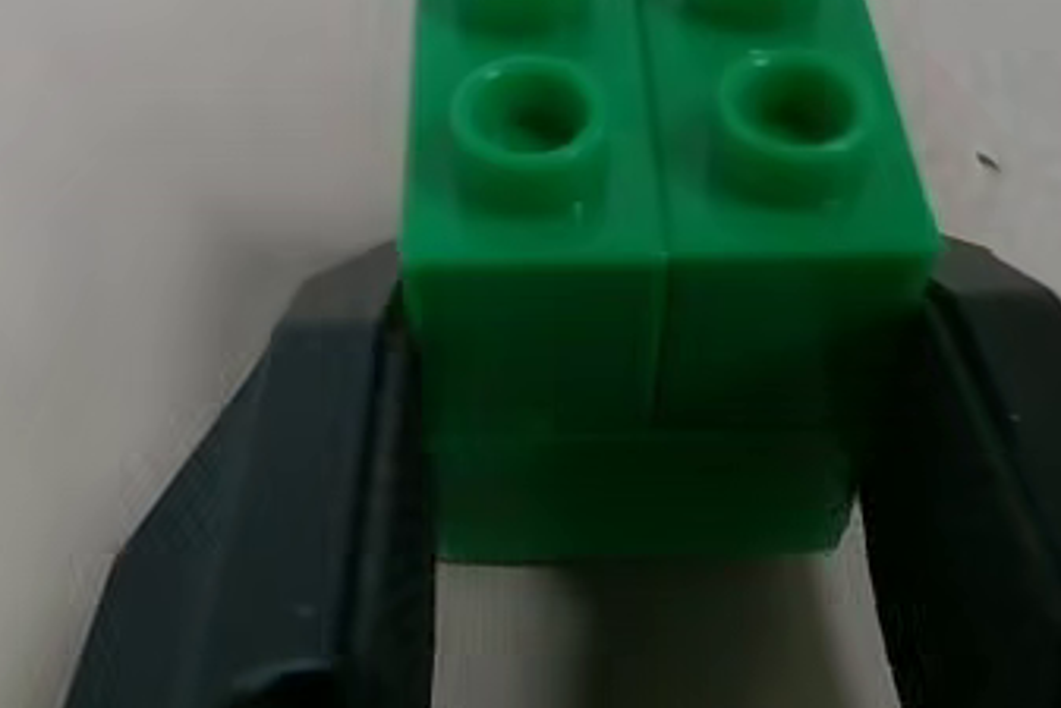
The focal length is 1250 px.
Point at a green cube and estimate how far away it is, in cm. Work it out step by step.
Pixel: (656, 237)
Endpoints: (401, 238), (932, 219)
Size in pixels = √((932 - 401)² + (238 - 219)²) = 531 px
Actual size ≈ 3.2 cm
Depth = focal length · actual size / size in pixels = 1250 · 3.2 / 531 = 7.5 cm
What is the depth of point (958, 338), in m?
0.075
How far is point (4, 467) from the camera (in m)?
0.100
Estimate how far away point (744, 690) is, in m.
0.088
